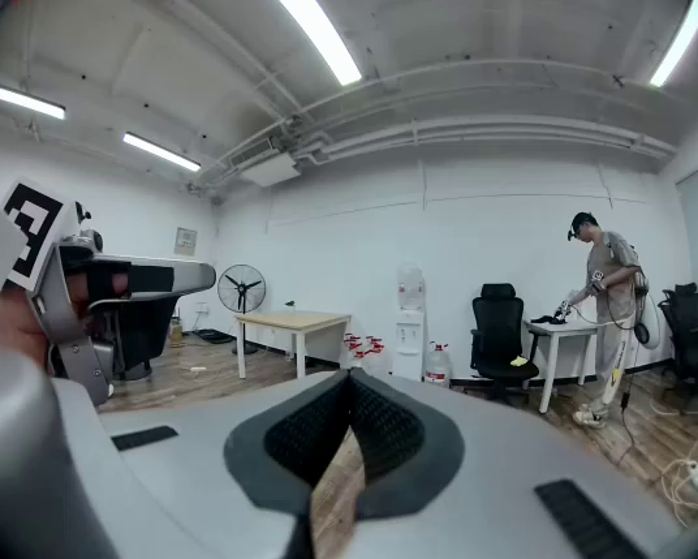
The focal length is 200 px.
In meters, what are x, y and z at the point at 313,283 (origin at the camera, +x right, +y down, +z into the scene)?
(-0.487, 0.055, 2.660)

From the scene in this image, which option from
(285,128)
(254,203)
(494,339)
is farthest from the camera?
(254,203)

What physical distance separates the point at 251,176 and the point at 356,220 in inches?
72.07

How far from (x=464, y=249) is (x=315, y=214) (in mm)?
2002

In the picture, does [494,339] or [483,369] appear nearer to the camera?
[483,369]

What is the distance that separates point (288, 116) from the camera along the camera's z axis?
5.496 feet

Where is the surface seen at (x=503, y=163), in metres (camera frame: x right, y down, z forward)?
(1.795, -1.349, 1.718)

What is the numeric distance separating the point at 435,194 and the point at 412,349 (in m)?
1.738

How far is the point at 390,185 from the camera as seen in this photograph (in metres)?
2.300

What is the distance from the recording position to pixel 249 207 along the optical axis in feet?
11.241

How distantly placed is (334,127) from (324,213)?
114.4 cm

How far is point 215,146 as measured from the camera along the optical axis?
246.4 cm

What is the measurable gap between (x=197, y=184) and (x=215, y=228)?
1.050 meters

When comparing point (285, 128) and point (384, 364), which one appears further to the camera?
point (285, 128)

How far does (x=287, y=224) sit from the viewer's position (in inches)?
116.35

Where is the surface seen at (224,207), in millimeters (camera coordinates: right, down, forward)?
(-2780, -1572, 3845)

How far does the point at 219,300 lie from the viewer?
3.533m

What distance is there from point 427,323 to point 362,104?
8.541 ft

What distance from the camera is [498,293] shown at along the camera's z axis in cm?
166.6

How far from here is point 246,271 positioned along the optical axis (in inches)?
112.20

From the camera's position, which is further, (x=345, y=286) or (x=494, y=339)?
(x=345, y=286)

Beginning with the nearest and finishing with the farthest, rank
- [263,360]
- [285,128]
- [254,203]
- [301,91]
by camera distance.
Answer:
[301,91], [285,128], [263,360], [254,203]

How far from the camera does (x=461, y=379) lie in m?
1.821
